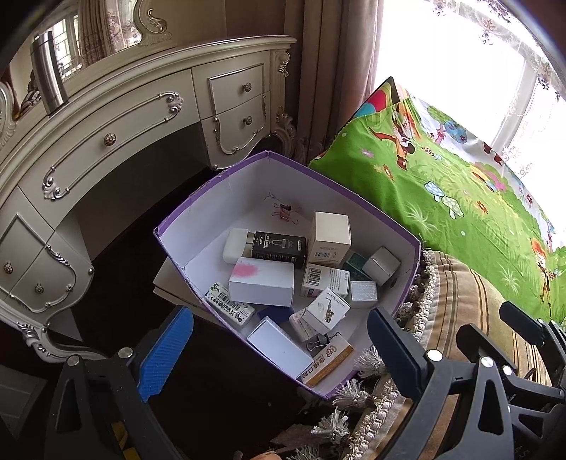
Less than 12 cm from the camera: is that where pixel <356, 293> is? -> No
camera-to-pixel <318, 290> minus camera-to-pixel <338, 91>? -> About -27.3 cm
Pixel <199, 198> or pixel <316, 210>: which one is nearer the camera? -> Pixel <199, 198>
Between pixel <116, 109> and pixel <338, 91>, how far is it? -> About 65.1 cm
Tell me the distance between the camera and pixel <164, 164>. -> About 89.1 cm
